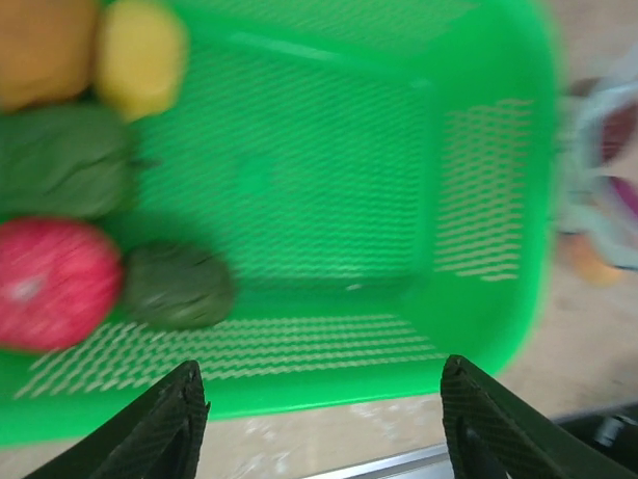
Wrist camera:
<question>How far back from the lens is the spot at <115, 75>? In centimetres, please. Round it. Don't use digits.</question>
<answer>twenty-two centimetres</answer>
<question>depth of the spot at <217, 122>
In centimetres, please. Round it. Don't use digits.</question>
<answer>twenty-eight centimetres</answer>
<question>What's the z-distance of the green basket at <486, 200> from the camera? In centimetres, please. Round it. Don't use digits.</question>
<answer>thirty-one centimetres</answer>
